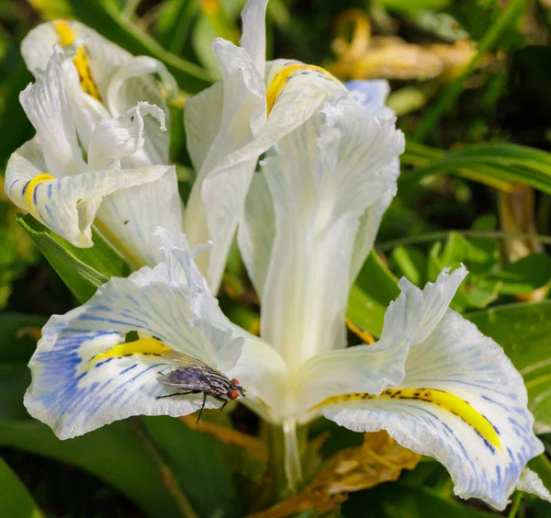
The distance of the white iris flower located at (106, 135) from the flower stem located at (285, 458) is about 5.7cm.
A grasp on the flower stem located at (285, 458) requires a jaw opening of about 0.5cm.
Looking at the flower stem located at (285, 458) and the fly located at (198, 380), what sits nearer the lens is the fly.
